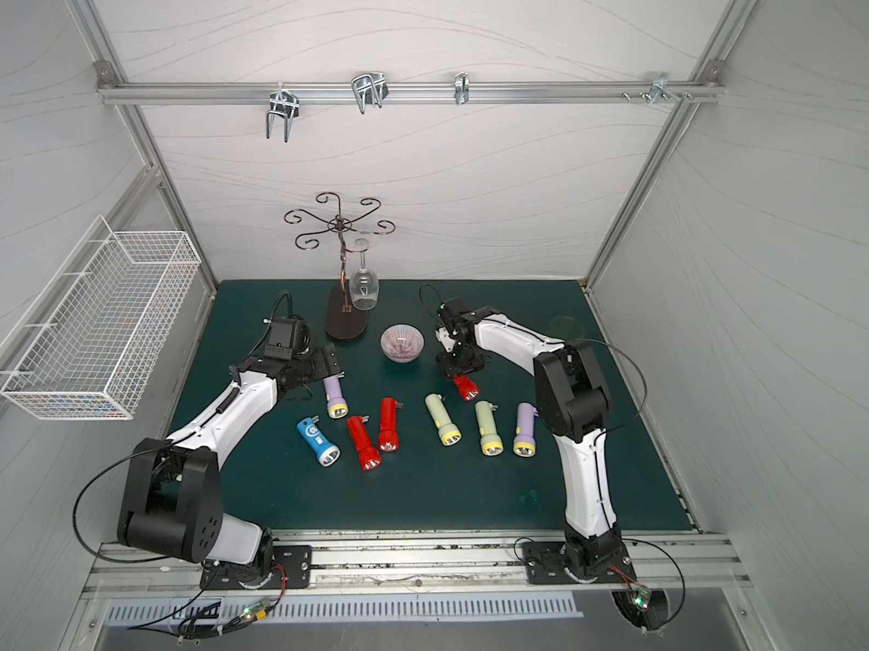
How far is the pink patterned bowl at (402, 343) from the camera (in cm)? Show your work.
Edge pixels: (379, 343), (424, 343)
Physical size ≈ 12.1 cm
Size in pixels = 424 - 379 = 45 px
Focal length ≈ 400 px
Distance from the camera = focal length × physical size / size in pixels = 400 × 12.1 / 45 = 107.6 cm
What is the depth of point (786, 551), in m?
0.673
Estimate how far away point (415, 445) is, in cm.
89.7
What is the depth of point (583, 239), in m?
1.166
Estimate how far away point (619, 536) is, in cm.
66.3
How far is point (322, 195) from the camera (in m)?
0.984
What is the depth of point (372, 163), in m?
0.959
